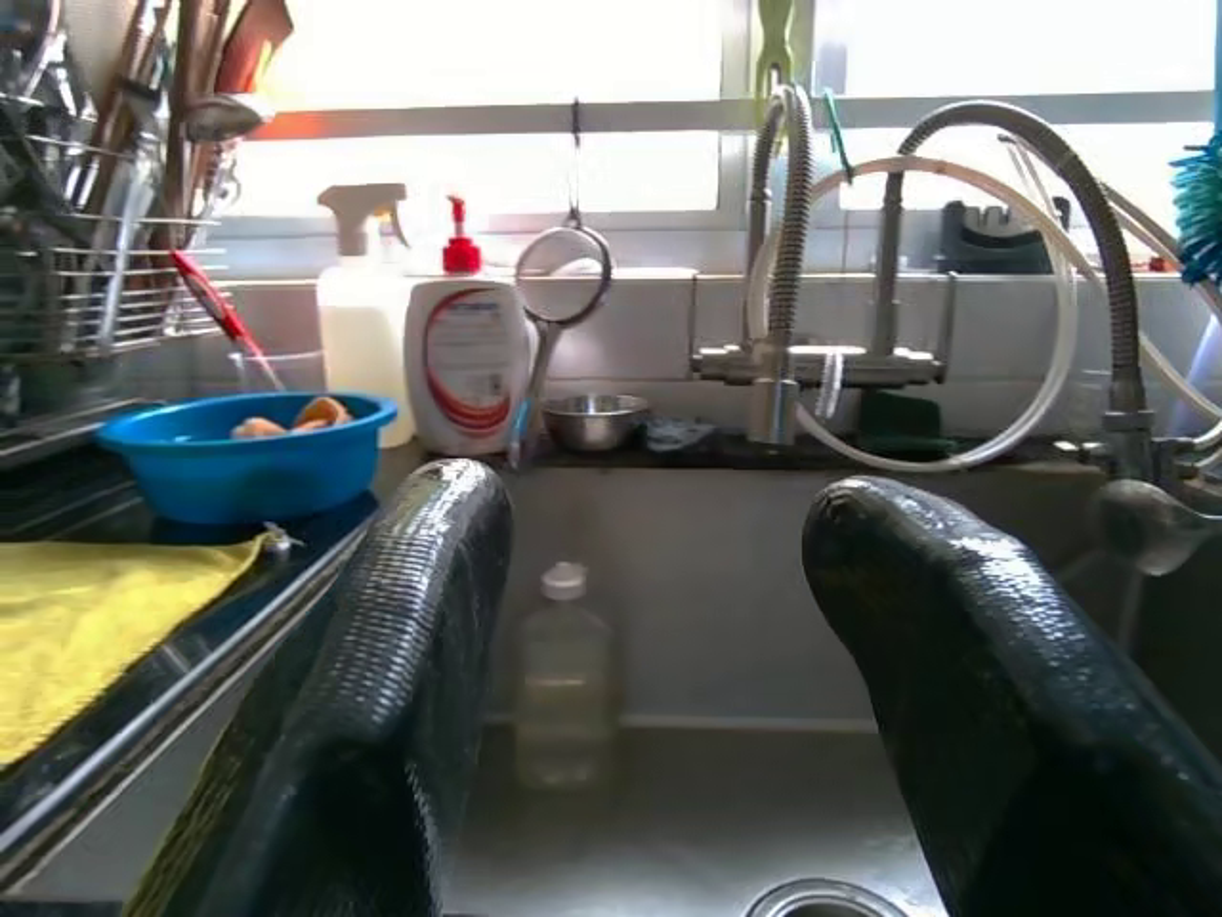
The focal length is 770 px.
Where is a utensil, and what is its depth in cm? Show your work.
Location: (587, 421)
Endpoints: (547, 424), (640, 424)
Apparent size = 640 - 547 = 93 px
True size ≈ 7.1 cm
Distance from the camera = focal length * true size / apparent size = 770 * 7.1 / 93 = 58.8 cm
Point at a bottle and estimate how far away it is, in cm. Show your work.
Location: (566, 654)
Endpoints: (520, 676), (613, 676)
Apparent size = 613 - 520 = 93 px
True size ≈ 6.9 cm
Distance from the camera = focal length * true size / apparent size = 770 * 6.9 / 93 = 57.1 cm
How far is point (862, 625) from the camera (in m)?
0.091
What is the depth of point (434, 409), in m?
0.573
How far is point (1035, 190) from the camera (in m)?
0.513
